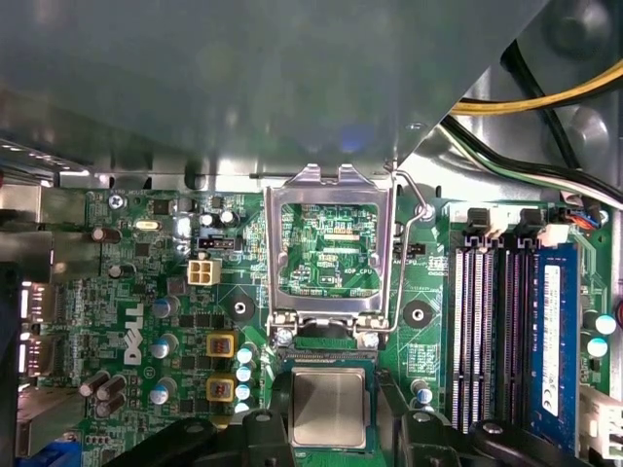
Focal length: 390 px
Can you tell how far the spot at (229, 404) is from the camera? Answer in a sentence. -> Relative to the camera, the spot at (229, 404) sits at a depth of 6.3 inches.
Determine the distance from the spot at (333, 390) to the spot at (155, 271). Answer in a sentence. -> Taking depth into account, the spot at (333, 390) and the spot at (155, 271) are 3.6 inches apart.
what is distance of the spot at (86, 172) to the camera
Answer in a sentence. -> The spot at (86, 172) has a depth from the camera of 6.9 inches.
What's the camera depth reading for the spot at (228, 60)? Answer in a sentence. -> Measured from the camera, the spot at (228, 60) is 2.6 inches away.
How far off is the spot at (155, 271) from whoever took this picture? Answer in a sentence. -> In camera coordinates, the spot at (155, 271) has a depth of 6.6 inches.
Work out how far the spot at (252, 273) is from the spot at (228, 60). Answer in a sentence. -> The estimated distance from the spot at (228, 60) to the spot at (252, 273) is 4.3 inches.
